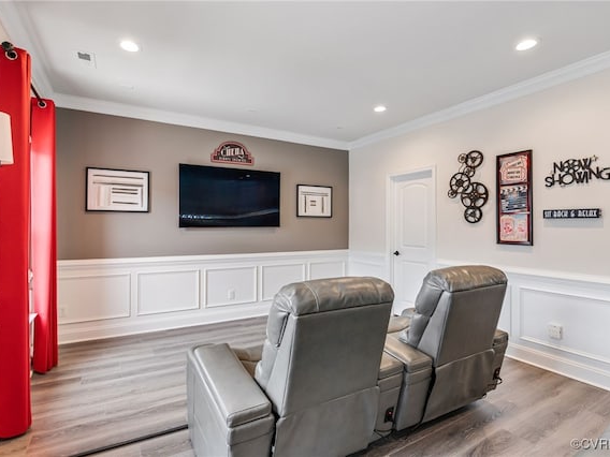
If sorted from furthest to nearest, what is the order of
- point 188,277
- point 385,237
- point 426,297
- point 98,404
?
point 385,237 → point 188,277 → point 98,404 → point 426,297

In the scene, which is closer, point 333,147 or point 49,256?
point 49,256

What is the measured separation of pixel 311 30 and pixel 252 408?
96.9 inches

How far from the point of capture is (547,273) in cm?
320

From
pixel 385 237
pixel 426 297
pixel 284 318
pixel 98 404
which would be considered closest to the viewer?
pixel 284 318

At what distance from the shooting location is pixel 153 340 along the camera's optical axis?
3718 millimetres

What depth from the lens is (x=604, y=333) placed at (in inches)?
112

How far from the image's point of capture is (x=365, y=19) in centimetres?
228

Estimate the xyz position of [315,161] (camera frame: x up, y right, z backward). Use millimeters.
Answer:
(1096, 161, -5333)

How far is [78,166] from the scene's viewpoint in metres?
3.63

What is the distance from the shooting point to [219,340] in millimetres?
3748

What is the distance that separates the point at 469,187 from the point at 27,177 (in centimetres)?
414

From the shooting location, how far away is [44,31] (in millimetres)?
2363

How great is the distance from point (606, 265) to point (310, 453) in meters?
2.93

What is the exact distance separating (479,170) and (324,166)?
93.5 inches

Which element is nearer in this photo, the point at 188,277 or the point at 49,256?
the point at 49,256

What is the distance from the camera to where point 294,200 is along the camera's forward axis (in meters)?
5.14

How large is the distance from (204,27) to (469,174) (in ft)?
10.4

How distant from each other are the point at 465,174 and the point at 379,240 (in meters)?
1.66

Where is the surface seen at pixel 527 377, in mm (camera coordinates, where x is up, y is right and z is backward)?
(-1332, 1991, -2989)

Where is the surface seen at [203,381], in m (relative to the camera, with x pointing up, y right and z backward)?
(-0.77, -0.51, -1.61)

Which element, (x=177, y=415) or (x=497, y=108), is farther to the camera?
(x=497, y=108)

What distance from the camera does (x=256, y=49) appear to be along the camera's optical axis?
2.65 meters
